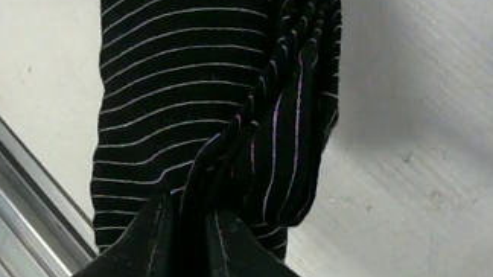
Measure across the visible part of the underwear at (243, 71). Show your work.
True span ≈ 6.1 cm
Opposite edges: (99, 65), (338, 75)
Span in pixels = √((338 - 99)² + (75 - 65)²) = 239 px
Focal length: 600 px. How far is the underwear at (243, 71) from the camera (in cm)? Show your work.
Depth = focal length · true span / span in pixels = 600 · 6.1 / 239 = 15.3 cm
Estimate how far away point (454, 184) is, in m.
0.224
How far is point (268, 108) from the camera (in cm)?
14.0
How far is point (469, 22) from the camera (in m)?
0.211
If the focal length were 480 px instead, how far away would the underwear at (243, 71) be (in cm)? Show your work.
Depth = focal length · true span / span in pixels = 480 · 6.1 / 239 = 12.3 cm
